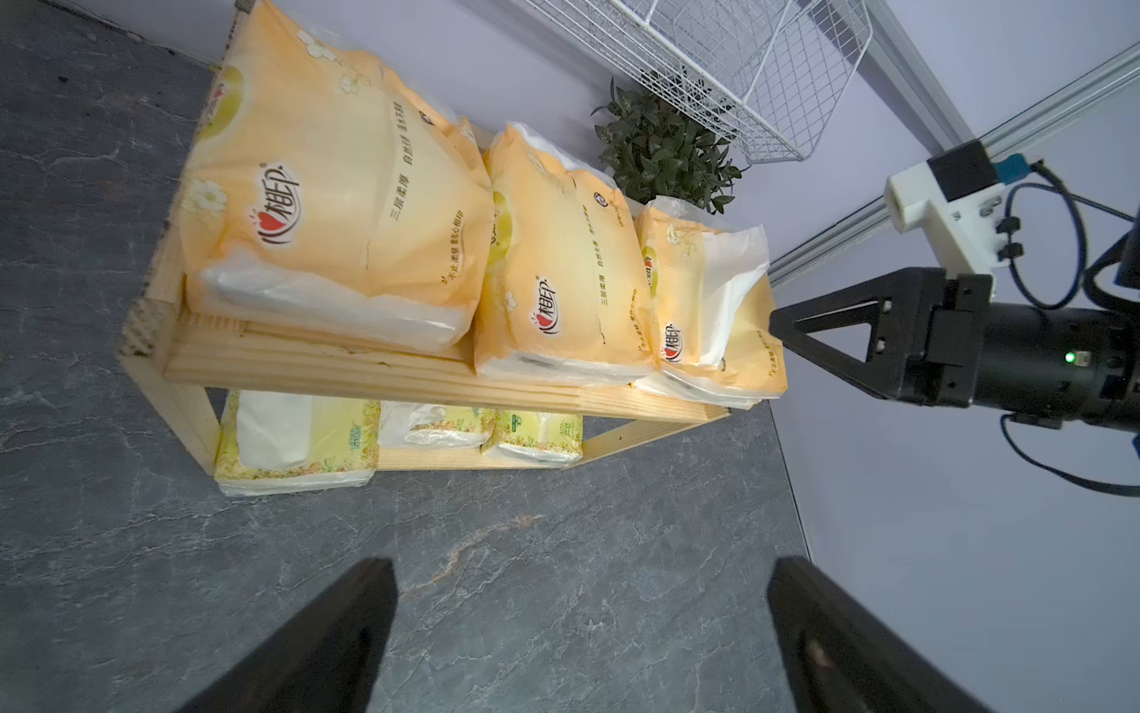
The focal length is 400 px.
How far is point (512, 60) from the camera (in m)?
0.45
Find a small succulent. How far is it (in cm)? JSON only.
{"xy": [667, 157], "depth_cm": 43.2}
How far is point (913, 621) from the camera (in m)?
0.62
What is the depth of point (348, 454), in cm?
29.2
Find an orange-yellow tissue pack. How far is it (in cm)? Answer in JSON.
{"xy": [330, 221], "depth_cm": 14.7}
